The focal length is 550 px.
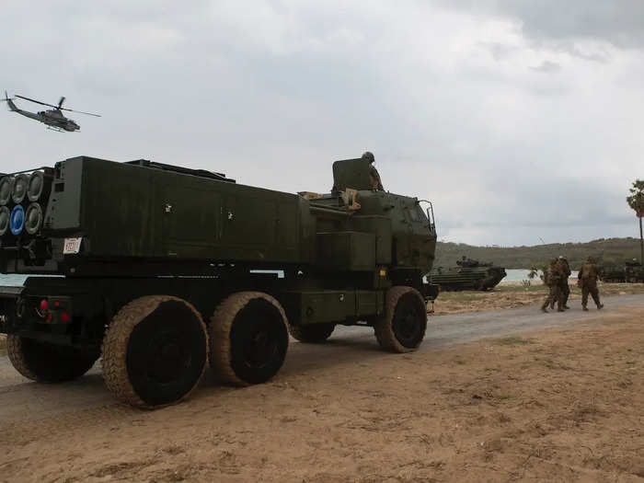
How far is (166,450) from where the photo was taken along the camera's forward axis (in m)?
4.27

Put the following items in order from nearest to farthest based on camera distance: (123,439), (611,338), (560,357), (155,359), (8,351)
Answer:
(123,439) → (155,359) → (8,351) → (560,357) → (611,338)

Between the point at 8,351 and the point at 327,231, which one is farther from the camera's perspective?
the point at 327,231

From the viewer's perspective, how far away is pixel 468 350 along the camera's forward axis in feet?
30.7

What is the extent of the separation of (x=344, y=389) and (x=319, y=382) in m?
0.54

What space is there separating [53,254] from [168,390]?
6.03ft

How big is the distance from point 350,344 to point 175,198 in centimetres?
552

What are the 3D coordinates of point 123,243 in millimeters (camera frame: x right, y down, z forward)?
(-2042, 19, 5629)

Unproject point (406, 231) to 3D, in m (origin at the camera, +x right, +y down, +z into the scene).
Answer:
(1.54, -0.19, 10.02)

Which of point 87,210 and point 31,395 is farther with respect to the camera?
point 31,395

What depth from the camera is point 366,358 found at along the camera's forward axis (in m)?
8.82

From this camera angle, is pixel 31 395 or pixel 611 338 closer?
pixel 31 395

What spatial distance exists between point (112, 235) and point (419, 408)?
3554 mm

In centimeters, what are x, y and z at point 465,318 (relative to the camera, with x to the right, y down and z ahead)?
(406, 218, 1540)

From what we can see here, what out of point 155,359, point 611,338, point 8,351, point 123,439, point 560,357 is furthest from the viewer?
point 611,338

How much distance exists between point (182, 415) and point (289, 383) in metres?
1.75

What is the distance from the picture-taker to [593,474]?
12.2 ft

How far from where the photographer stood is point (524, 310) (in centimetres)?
1816

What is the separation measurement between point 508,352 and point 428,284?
2.07m

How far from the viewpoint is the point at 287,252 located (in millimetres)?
7566

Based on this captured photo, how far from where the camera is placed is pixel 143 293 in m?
6.00

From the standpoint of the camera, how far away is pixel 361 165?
400 inches

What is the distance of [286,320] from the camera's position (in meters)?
7.00
